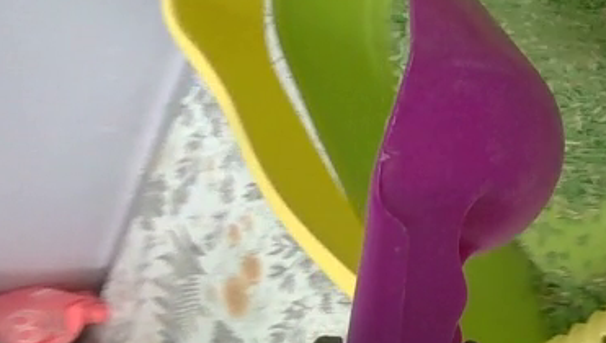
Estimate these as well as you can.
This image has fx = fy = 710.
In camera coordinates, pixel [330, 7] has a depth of 0.459 m.
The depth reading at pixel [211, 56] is 0.387 m.
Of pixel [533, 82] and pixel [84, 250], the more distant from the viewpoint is pixel [84, 250].
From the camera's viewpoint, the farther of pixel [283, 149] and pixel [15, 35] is pixel [15, 35].
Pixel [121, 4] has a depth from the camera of 0.640 m.
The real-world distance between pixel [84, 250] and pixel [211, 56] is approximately 0.536 m.
